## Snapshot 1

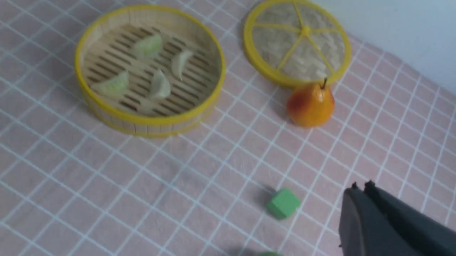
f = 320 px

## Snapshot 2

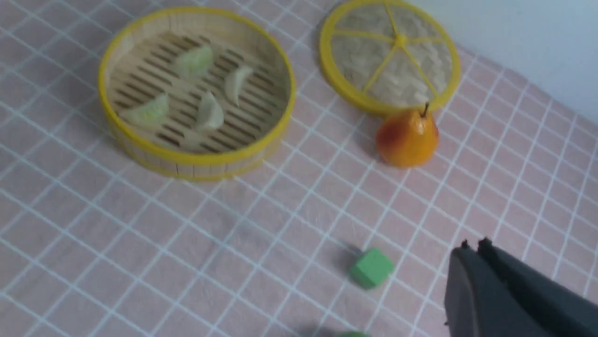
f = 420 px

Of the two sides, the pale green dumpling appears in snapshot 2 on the left.
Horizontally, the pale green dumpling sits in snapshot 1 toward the left.
